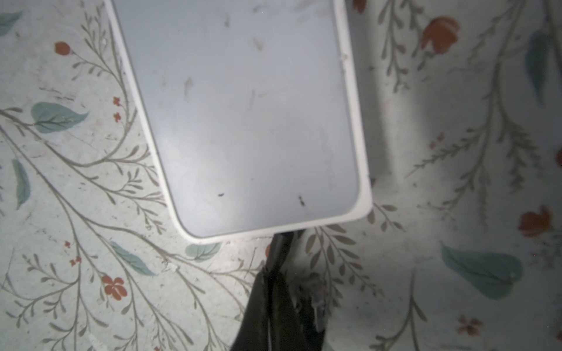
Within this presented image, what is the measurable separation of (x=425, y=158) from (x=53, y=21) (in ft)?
0.55

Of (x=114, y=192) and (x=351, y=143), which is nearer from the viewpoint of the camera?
(x=351, y=143)

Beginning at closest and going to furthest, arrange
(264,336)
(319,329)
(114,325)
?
(264,336) → (319,329) → (114,325)

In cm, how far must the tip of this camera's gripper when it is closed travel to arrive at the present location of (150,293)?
6.8

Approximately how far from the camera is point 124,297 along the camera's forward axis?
4.38 inches

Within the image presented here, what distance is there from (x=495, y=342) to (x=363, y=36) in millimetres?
136

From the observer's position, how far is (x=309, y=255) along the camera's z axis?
0.09m

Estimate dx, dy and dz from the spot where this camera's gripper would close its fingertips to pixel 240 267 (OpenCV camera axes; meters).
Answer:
(-0.014, -0.005, 0.004)

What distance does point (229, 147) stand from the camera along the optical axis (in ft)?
0.23

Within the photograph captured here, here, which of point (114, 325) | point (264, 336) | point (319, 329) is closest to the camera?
point (264, 336)

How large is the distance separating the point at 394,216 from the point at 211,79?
88 mm

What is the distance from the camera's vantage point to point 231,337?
10.7 cm

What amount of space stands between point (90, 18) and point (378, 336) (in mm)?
188

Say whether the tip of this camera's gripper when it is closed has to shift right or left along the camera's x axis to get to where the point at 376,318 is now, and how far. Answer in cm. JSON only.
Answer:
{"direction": "right", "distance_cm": 5.1}

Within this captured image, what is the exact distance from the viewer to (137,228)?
102 mm

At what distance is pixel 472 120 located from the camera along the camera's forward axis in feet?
0.24

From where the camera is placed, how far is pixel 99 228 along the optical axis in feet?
0.34

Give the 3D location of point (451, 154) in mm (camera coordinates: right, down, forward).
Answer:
(70, -6, 76)

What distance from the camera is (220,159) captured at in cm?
7.0

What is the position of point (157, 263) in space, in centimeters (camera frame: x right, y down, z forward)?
(-6.0, 4.6, 10.4)

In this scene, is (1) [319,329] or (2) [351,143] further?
(1) [319,329]

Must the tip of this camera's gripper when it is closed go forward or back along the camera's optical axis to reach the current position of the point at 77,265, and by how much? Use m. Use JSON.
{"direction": "forward", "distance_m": 0.018}

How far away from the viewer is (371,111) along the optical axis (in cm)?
7.7

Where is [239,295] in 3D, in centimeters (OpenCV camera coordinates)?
(-1.6, 6.0, 10.1)

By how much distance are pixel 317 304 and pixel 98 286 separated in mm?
122

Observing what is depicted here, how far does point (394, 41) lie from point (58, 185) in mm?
168
